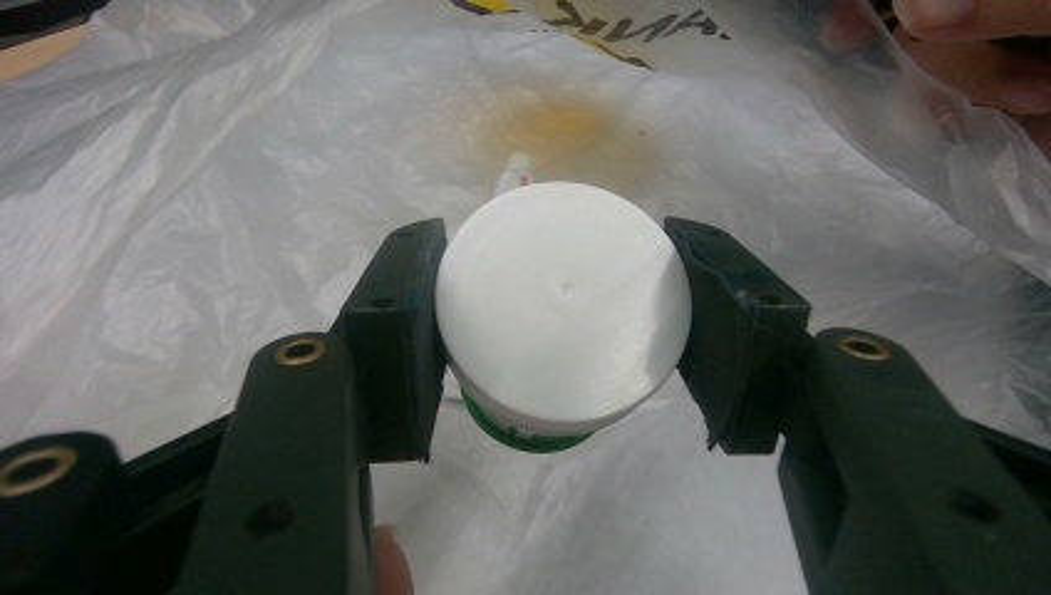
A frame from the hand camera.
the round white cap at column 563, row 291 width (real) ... 4 cm
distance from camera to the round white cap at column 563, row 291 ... 9 cm
